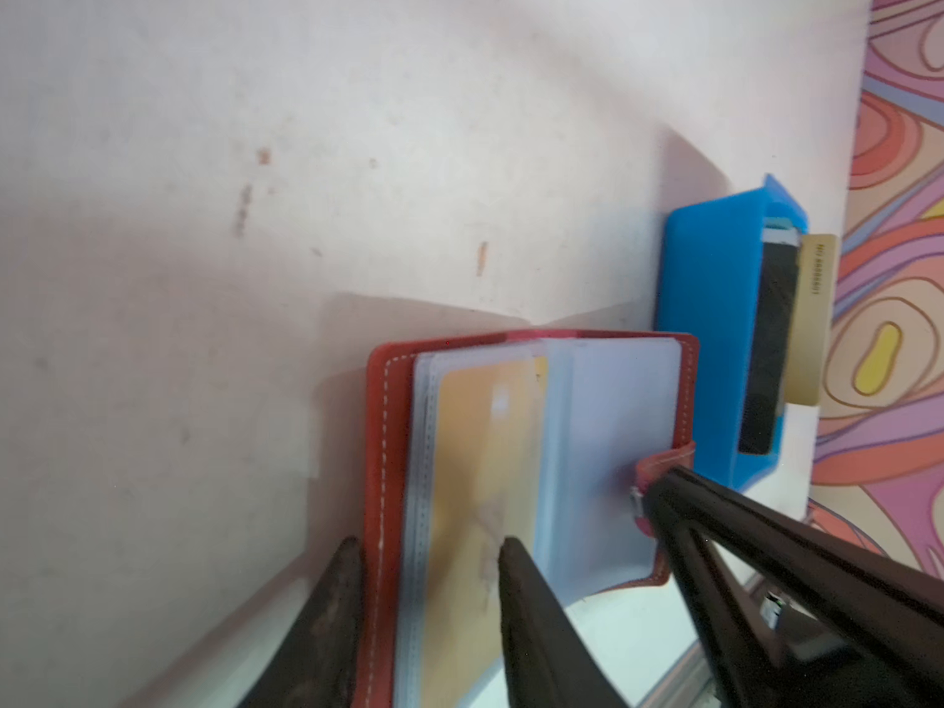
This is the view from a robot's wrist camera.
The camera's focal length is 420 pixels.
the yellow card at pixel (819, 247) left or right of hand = right
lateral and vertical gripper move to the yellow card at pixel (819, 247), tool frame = right by 0.208 meters; up by 0.023 meters
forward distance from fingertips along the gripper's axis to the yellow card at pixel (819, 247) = 0.153 meters
